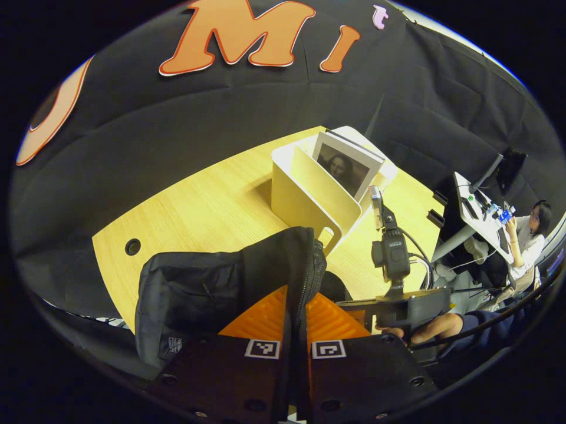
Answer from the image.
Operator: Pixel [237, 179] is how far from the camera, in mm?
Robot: 586 mm.
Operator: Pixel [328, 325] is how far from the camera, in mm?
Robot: 84 mm.
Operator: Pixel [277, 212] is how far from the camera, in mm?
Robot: 499 mm.
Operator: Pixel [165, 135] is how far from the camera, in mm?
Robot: 374 mm.
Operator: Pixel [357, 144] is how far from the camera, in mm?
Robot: 366 mm.
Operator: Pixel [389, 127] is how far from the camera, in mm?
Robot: 931 mm.
